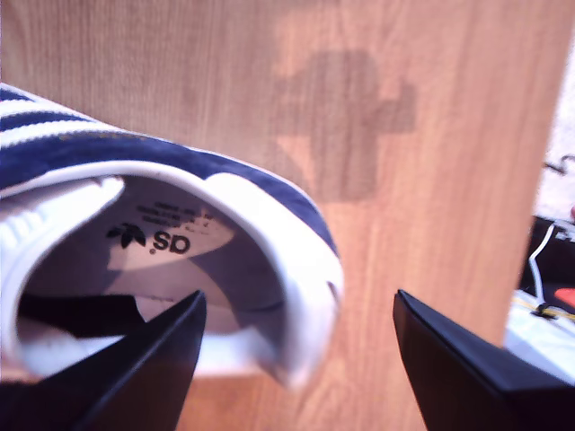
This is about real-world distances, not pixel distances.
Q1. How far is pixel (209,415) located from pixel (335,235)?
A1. 0.124 m

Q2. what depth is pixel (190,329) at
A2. 0.113 m

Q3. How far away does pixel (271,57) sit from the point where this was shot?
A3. 0.203 m

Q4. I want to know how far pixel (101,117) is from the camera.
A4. 0.206 m

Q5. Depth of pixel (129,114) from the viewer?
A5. 0.206 m

